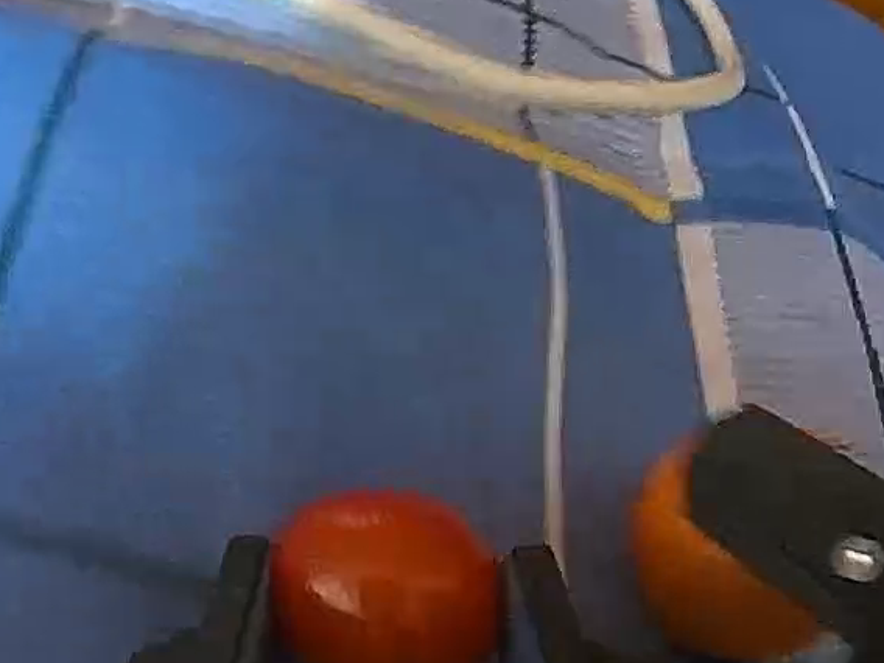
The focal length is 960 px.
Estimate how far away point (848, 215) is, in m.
0.23
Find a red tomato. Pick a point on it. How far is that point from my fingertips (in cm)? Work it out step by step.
Where the fingertips would meet: pixel (384, 567), depth ≈ 13.1 cm
Red tomato: pixel (380, 584), depth ≈ 10.4 cm
Ahead = object depth - fingertip depth = 10.4 - 13.1 = -2.7 cm
Right of the fingertips ≈ 0.0 cm
Down from the fingertips ≈ -0.5 cm
Total distance = √(ahead² + right² + down²) = √((-2.7)² + 0.0² + (-0.5)²) = 2.7 cm
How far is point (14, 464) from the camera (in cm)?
12.4
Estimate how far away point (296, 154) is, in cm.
17.4
